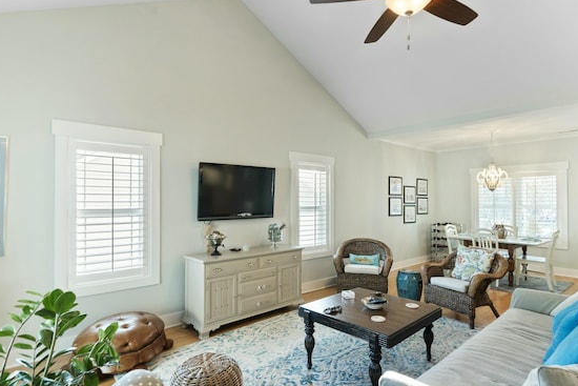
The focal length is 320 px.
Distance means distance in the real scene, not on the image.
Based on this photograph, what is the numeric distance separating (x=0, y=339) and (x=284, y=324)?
2.64 meters

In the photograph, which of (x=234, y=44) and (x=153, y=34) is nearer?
(x=153, y=34)

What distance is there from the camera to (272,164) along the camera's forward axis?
4.64 meters

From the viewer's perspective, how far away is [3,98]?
2.87 metres

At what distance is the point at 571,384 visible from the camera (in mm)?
970

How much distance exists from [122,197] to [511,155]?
7.07m

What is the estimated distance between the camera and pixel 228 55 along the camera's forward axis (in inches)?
168

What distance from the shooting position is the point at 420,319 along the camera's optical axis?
98.5 inches

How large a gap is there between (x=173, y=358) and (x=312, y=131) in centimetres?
358

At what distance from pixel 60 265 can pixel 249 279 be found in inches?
71.9

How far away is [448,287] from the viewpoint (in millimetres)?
3591

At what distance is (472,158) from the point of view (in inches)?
276

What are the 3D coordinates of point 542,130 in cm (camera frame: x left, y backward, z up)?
(-441, -538, 108)

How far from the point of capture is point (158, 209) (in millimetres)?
3636

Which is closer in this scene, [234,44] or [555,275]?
[234,44]

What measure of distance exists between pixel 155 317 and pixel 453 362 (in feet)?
8.82

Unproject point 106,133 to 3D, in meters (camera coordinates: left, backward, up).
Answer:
(1.83, -3.34, 0.60)

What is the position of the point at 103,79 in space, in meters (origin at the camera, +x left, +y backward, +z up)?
(1.86, -3.35, 1.14)

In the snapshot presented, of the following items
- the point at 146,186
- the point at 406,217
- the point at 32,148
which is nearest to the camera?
the point at 32,148

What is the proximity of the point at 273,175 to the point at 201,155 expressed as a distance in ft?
3.36

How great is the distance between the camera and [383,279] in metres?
4.44

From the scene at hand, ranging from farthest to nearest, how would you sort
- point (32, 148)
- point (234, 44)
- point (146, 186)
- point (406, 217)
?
point (406, 217), point (234, 44), point (146, 186), point (32, 148)

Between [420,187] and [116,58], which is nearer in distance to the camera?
[116,58]
